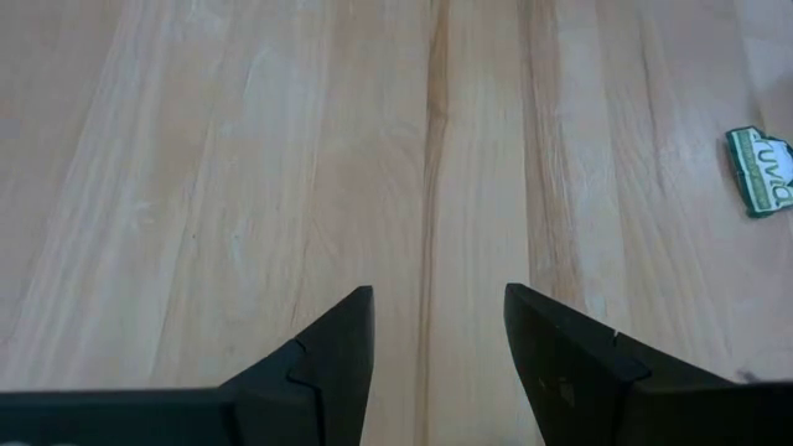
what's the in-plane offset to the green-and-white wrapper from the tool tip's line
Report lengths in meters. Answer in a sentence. For a straight-on approach to the green-and-white wrapper, shift the end effector 0.177 m to the right and 0.021 m up.
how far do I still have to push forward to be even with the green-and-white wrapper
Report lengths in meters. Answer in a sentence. Projected onto the approach axis, the distance from the fingertips to the green-and-white wrapper comes to 0.110 m.
